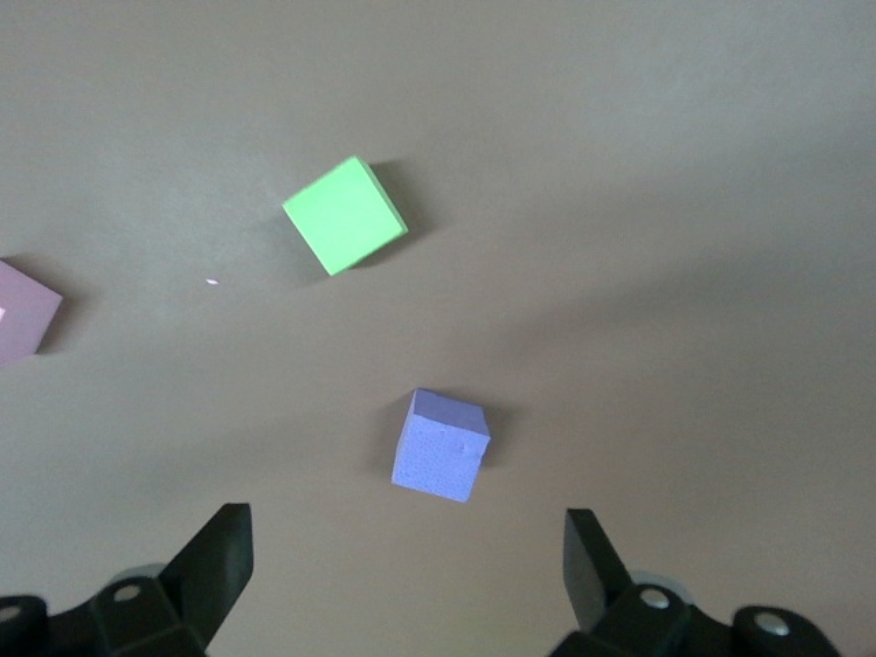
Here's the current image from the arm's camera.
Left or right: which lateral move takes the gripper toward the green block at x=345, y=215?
left
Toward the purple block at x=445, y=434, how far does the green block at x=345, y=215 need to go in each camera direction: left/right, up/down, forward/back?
right by 6.8 cm, down by 15.5 cm and forward by 3.5 cm
